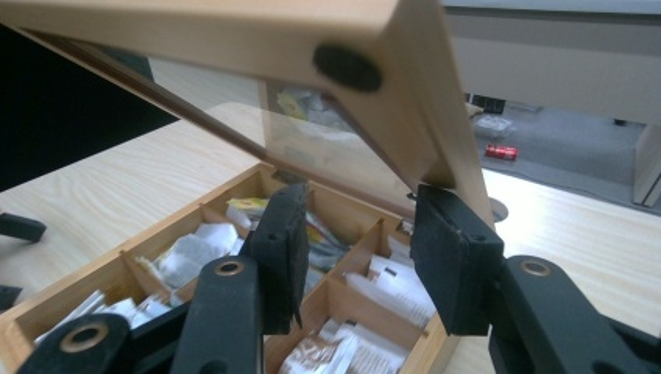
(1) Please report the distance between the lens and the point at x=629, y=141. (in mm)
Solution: 1674
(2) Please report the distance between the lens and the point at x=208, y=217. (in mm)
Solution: 291
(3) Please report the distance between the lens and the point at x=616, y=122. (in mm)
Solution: 1841
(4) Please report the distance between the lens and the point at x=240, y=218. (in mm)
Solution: 290
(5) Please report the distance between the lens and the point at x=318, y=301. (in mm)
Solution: 221
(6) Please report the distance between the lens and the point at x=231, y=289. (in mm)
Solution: 62
